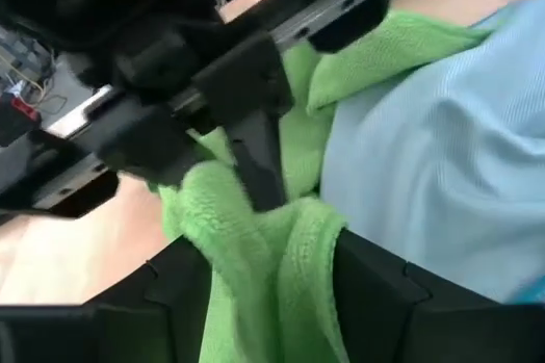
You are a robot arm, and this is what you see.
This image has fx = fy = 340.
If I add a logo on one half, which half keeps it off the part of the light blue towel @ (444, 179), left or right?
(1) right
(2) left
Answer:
(2)
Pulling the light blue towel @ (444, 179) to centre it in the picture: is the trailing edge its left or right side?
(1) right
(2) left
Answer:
(1)
